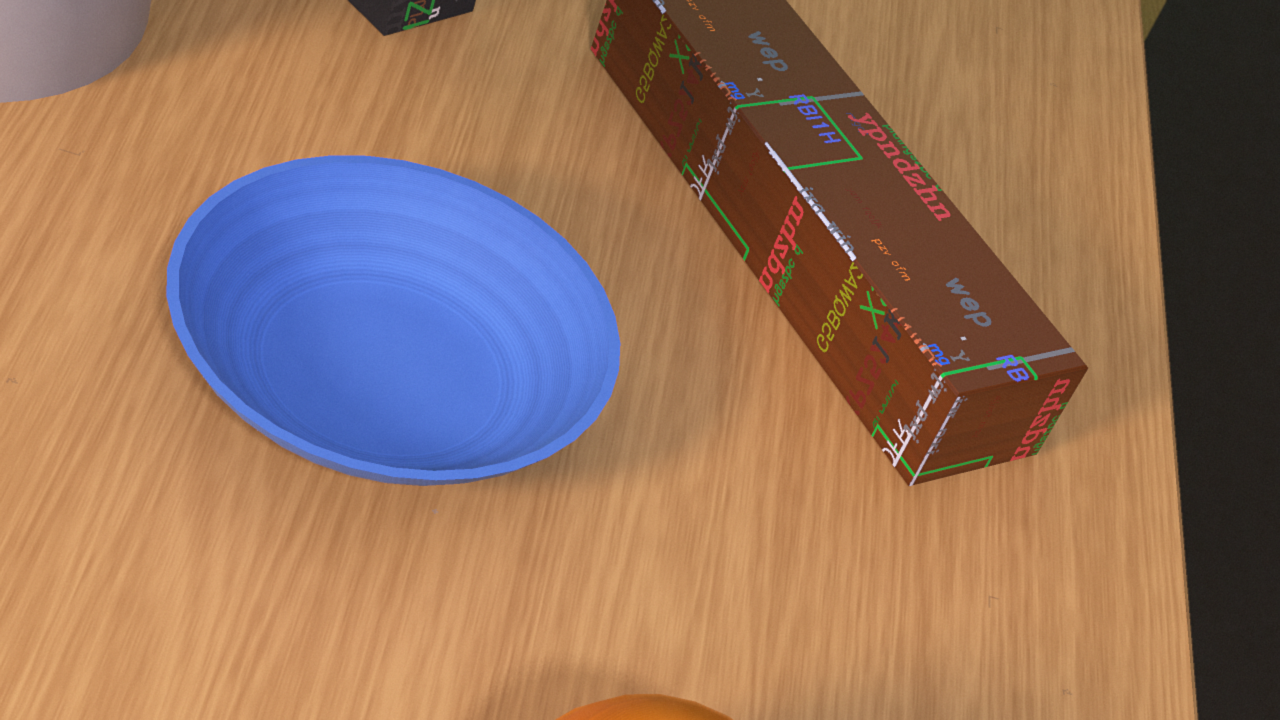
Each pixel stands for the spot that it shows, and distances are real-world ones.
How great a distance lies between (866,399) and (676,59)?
128 millimetres

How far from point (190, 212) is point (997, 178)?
27.3cm

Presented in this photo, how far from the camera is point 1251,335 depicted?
137.7 cm

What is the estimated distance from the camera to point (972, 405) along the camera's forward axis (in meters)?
0.58

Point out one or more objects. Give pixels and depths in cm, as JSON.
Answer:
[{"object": "box", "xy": [844, 232], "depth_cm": 61.0}]

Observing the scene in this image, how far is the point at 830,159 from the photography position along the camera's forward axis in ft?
2.08

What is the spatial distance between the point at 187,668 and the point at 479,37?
0.27 metres

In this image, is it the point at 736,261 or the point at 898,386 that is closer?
the point at 898,386

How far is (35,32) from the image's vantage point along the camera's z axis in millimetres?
595

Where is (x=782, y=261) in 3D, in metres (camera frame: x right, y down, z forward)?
(0.042, -0.029, 0.632)

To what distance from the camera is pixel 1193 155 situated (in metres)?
1.60

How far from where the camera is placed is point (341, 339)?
0.57 meters

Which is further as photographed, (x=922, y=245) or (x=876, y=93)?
(x=876, y=93)

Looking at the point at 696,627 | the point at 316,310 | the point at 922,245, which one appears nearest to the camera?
the point at 696,627

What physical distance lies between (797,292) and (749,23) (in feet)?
0.32

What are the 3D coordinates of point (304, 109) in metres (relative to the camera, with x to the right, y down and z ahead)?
(-0.100, -0.075, 0.642)

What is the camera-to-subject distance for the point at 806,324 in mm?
627

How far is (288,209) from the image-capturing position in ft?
1.91
